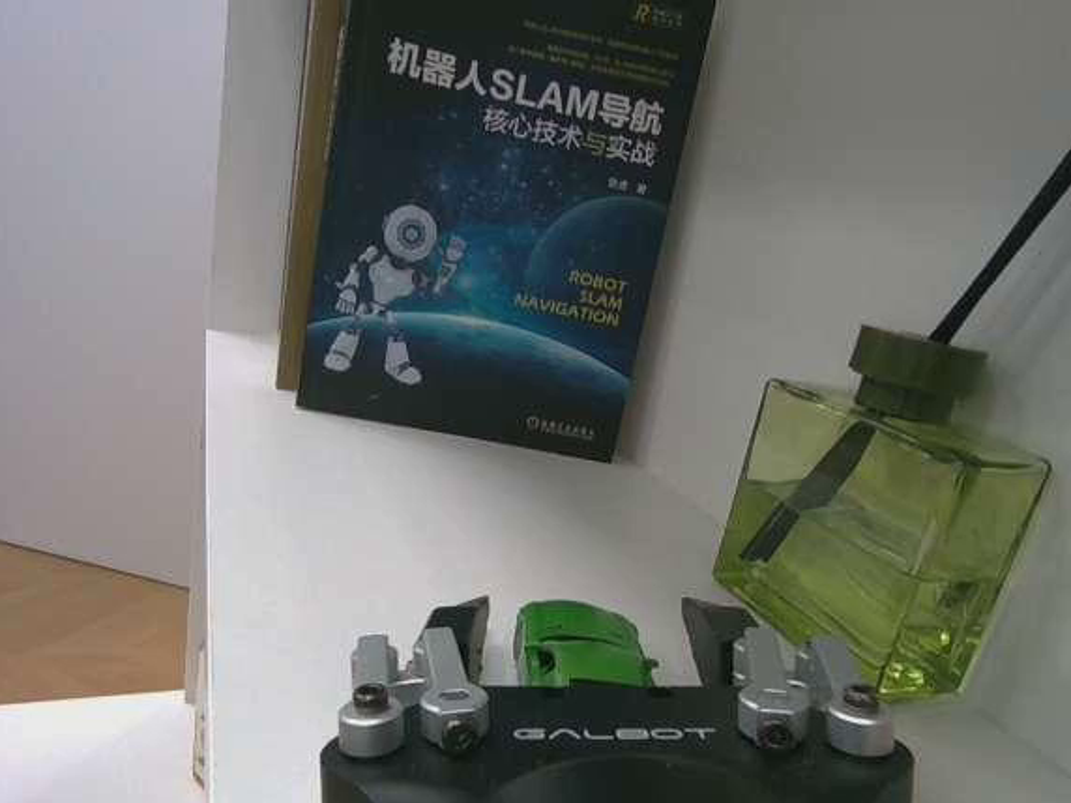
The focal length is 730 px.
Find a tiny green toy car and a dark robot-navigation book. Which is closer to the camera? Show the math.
Tiny green toy car: pixel (581, 648), depth ≈ 19.3 cm
Dark robot-navigation book: pixel (497, 225), depth ≈ 40.0 cm
Depths: 19.3 < 40.0
Closer: tiny green toy car
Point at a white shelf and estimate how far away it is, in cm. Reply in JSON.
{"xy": [366, 543], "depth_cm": 27.6}
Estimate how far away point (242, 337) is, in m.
0.553
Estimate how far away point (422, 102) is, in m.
0.382
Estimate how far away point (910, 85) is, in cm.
28.0
